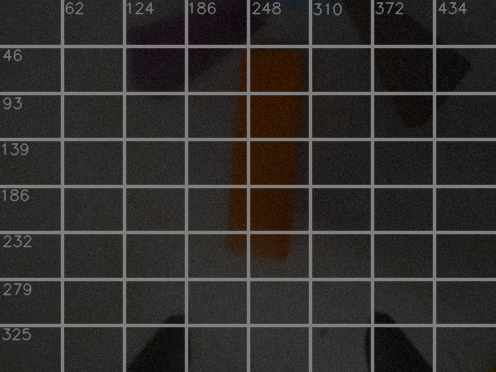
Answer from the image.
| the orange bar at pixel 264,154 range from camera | 0.136 m. |
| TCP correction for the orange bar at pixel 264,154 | 0.008 m left and 0.022 m up. |
